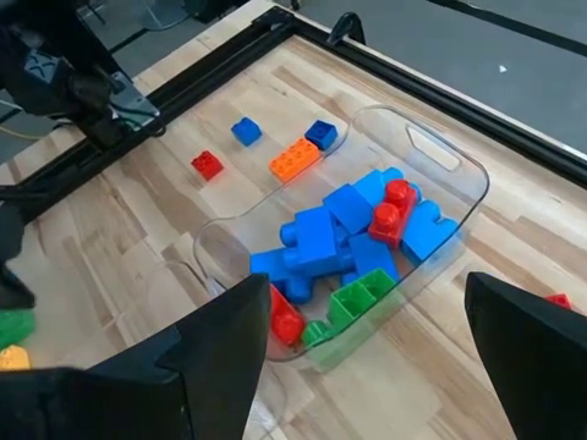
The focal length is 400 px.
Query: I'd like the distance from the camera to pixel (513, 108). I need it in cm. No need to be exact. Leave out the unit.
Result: 160
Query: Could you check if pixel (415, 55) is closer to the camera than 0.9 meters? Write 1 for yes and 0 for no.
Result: 0
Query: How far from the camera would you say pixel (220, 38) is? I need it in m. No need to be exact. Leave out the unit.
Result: 0.80
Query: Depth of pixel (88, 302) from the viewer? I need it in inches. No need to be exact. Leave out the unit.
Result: 21
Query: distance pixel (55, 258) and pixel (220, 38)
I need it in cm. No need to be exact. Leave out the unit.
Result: 50
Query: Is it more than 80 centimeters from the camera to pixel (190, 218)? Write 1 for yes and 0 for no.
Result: 0
